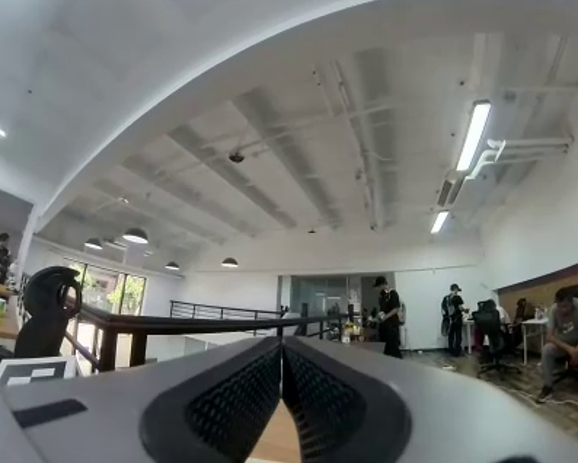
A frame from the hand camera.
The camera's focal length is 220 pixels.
(1) Which is nearer in depth, the spot at pixel (x=245, y=107) or the spot at pixel (x=373, y=80)?
Solution: spot at pixel (x=373, y=80)
(2) So is the spot at pixel (x=453, y=227) further from the camera than 3 m, would you say?
Solution: yes
(3) Can you tell how far the spot at pixel (x=395, y=172) is from the camera in meters? Just the number.
Solution: 3.78
